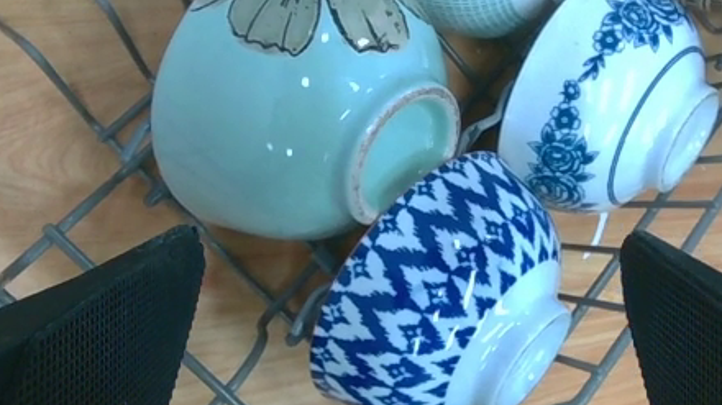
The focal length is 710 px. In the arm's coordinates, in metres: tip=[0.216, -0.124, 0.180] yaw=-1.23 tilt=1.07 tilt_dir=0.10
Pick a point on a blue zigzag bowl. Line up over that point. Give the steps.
Blue zigzag bowl: pixel (442, 325)
Spot straight below the gripper: (283, 242)
Offset right in the picture ≈ 0.044 m
Offset up in the picture ≈ -0.026 m
Picture right, in the arm's axes = (cos(yaw), sin(yaw)) = (cos(-1.23), sin(-1.23)) = (0.334, -0.942)
Picture up, in the arm's axes = (-sin(yaw), cos(yaw)) = (0.942, 0.334)
Move = offset right × picture right + offset up × picture up = 0.044 × (0.334, -0.942) + (-0.026) × (0.942, 0.334) = (-0.010, -0.050) m
Goal = tip + move = (0.216, -0.124) + (-0.010, -0.050) = (0.206, -0.174) m
Distance to move = √((-0.010)² + (-0.050)²) = 0.051 m
Lined up already (within 0.02 m)? 0.051 ≥ 0.02, so no
